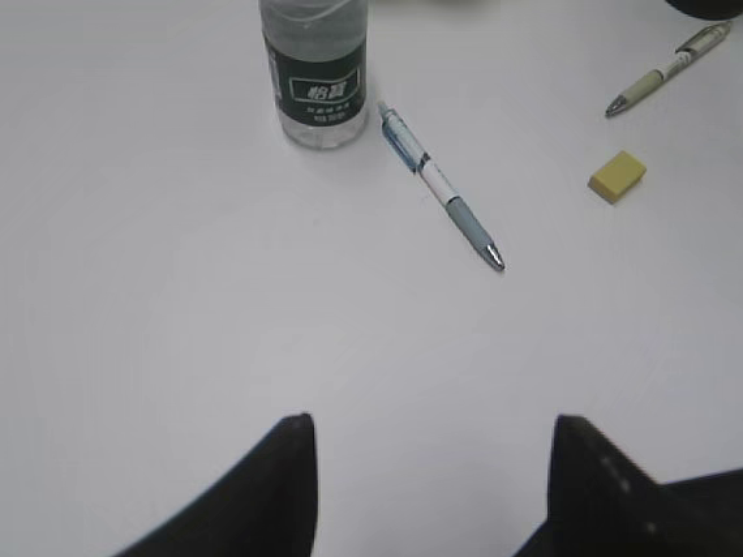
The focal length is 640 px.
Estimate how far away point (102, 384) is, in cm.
34.2
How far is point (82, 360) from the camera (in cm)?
34.7
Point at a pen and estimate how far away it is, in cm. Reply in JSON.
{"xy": [404, 142], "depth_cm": 42.1}
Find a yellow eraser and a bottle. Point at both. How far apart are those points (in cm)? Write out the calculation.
Yellow eraser: at (623, 170), depth ≈ 41.9 cm
Bottle: at (314, 38), depth ≈ 33.6 cm
Gap across the image ≈ 19.5 cm
Depth gap = 41.9 - 33.6 = 8.3 cm
Distance = √(gap across the image² + depth gap²) = √(19.5² + 8.3²) = 21.2 cm
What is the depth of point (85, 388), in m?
0.340
